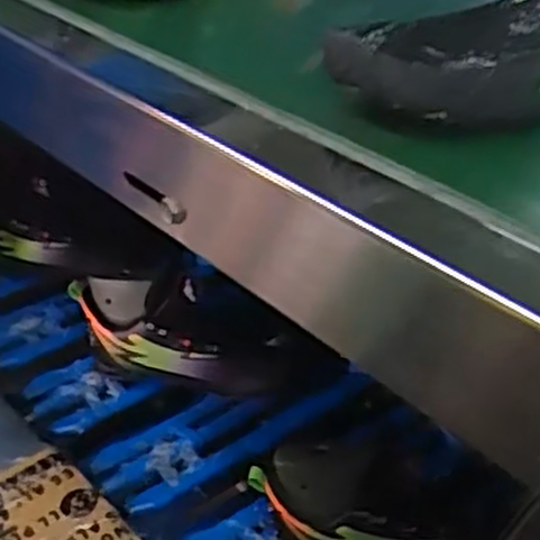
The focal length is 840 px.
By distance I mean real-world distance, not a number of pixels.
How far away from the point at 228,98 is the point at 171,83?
0.147ft

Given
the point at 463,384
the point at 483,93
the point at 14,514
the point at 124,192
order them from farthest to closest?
the point at 14,514, the point at 124,192, the point at 483,93, the point at 463,384

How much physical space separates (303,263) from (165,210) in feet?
0.378

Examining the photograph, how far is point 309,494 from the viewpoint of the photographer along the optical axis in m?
0.654

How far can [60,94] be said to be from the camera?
1.787 feet

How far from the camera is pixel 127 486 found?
0.771 metres

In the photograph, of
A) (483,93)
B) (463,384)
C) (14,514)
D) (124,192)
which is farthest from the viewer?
(14,514)

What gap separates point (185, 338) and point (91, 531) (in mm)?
228

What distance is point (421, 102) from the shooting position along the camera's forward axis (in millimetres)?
417

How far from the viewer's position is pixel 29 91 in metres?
0.583

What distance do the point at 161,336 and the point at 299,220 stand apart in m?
0.470

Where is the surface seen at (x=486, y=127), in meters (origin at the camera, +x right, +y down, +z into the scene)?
(0.104, -0.067, 0.426)

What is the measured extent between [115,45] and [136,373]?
1.348ft

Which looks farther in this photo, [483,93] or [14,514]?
[14,514]

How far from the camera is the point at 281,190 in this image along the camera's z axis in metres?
0.402

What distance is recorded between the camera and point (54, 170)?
0.997 m

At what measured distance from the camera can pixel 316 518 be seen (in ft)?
2.145

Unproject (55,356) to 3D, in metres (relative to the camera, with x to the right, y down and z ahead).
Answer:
(-0.244, 0.099, 0.942)

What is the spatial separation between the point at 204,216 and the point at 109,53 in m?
0.149

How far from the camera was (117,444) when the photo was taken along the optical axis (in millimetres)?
817

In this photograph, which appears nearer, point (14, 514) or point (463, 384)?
point (463, 384)

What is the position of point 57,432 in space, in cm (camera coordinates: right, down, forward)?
(-21.9, 16.8, 84.2)
